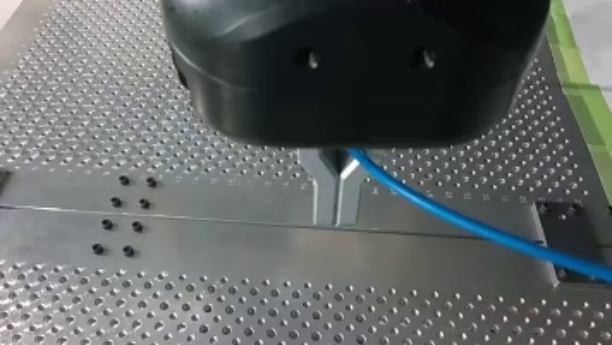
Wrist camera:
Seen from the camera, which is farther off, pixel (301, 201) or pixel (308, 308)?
I'd go with pixel (301, 201).
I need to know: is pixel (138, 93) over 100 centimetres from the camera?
No.
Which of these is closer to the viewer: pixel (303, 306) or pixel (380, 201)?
Pixel (303, 306) is closer.
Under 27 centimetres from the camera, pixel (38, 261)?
No.
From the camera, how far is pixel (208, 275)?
Estimated at 49.7 centimetres.
